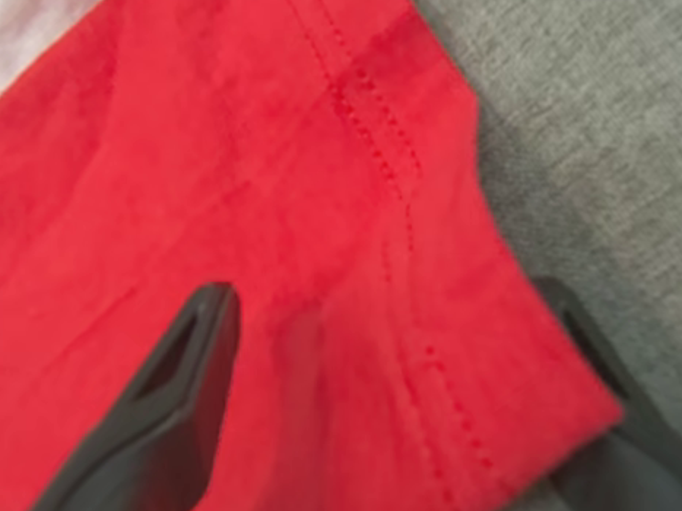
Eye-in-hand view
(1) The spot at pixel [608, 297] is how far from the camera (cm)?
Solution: 8.8 centimeters.
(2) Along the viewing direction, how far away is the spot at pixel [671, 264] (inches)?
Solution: 3.3 inches.
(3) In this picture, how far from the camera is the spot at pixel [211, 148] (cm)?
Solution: 12.7 centimeters.
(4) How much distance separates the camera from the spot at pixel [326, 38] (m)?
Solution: 0.116 meters.
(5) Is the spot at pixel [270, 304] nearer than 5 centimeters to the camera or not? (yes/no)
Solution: No.
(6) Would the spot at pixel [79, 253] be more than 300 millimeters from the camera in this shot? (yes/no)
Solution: No.
